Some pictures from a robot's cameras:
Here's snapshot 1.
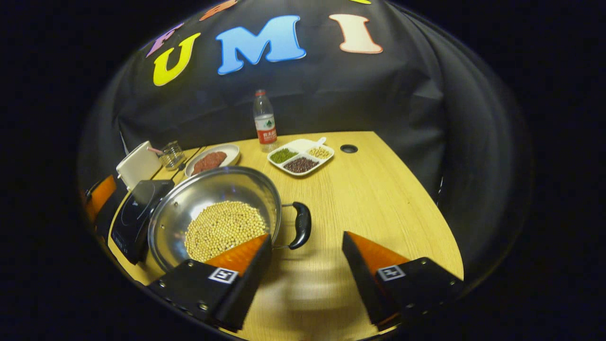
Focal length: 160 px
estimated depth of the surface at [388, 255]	9.1 cm
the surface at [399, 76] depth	36.2 cm
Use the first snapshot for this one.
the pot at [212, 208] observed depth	26.7 cm
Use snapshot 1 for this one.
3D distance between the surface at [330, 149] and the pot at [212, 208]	33.7 cm
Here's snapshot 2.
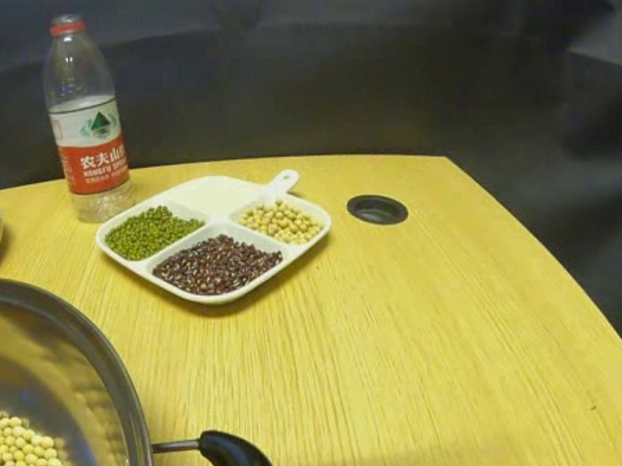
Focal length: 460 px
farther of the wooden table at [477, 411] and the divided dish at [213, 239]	The divided dish
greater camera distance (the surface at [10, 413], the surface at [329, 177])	The surface at [329, 177]
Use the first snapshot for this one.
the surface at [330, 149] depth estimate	41.3 cm
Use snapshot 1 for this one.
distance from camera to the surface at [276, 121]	54.5 cm
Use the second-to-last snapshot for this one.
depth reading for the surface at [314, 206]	27.9 cm
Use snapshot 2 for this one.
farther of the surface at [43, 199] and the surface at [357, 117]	The surface at [357, 117]
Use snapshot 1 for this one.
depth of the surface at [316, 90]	46.2 cm
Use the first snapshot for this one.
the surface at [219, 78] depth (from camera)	41.8 cm
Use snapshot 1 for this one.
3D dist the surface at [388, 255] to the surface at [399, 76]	61.4 cm
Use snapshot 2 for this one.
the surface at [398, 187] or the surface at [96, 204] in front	The surface at [96, 204]
